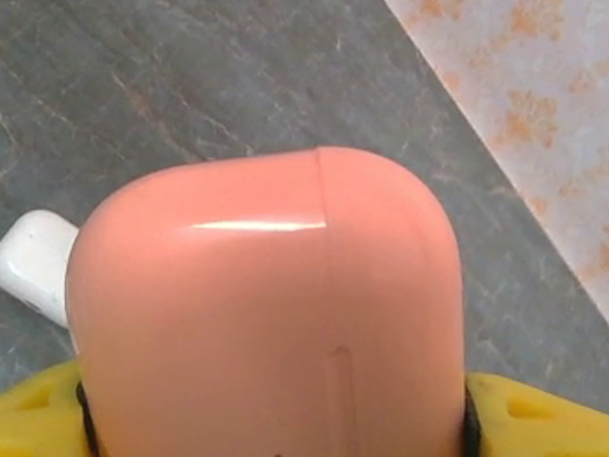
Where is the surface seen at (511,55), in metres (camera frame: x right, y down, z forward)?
(0.185, -0.155, 0.599)

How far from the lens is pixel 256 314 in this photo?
0.230ft

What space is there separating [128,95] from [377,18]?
286 millimetres

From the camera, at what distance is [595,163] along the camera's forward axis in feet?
1.919

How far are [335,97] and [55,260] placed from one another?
273 millimetres

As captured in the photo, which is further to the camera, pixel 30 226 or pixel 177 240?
pixel 30 226

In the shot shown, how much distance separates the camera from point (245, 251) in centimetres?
6.9

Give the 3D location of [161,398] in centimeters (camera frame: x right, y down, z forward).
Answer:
(-1.5, 1.7, 7.3)

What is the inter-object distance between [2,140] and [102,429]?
1.044ft

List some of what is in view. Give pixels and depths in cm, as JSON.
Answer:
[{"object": "coral charging case", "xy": [272, 331], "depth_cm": 7.1}]

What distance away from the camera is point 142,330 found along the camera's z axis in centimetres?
7.1

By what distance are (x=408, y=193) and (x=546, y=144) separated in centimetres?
57.5

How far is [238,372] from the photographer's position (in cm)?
7.2

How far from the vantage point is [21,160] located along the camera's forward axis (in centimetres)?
35.8

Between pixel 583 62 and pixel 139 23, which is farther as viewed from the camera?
pixel 583 62

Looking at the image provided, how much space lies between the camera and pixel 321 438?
0.074m

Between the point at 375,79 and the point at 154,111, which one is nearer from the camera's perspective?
the point at 154,111

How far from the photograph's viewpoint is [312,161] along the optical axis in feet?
0.243
